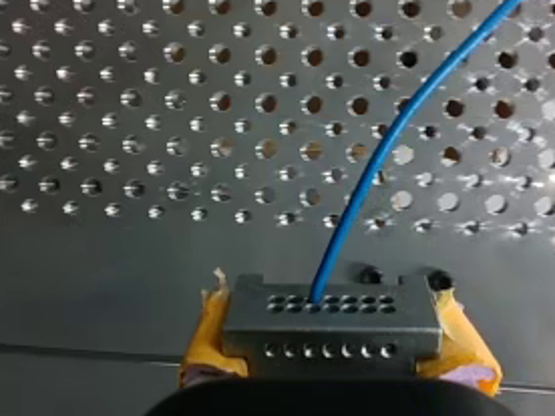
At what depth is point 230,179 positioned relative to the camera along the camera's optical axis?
0.271 m

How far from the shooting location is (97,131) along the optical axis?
280mm

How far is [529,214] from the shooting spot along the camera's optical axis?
0.820ft

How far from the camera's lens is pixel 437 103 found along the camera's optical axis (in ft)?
0.827

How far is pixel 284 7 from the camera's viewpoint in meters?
0.259

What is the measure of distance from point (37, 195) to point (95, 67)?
0.065 metres

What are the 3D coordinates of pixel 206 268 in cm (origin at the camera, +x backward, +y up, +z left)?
(-27.8, -2.8, 3.2)

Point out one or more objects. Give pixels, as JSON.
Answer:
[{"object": "blue cable", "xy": [391, 137]}]

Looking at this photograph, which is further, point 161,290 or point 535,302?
point 161,290

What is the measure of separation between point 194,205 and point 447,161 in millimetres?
114

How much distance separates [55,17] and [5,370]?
16.7 centimetres

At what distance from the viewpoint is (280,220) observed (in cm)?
27.1

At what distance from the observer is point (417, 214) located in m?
0.258

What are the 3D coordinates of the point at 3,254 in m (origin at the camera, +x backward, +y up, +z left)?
(-0.295, -0.022, 0.128)

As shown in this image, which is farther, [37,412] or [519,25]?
[37,412]

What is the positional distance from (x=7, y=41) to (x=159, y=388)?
172 millimetres

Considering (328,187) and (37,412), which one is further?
(37,412)

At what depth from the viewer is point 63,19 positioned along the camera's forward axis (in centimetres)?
27.7
